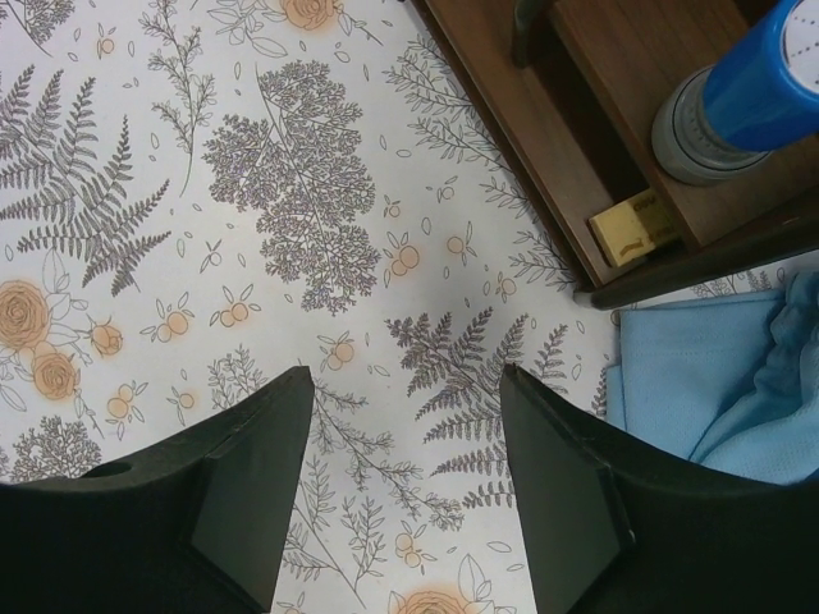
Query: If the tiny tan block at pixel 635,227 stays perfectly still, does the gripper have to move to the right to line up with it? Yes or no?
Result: yes
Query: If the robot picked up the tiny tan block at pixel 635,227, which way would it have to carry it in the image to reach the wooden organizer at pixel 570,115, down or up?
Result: up
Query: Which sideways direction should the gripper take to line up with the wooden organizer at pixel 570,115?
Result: right
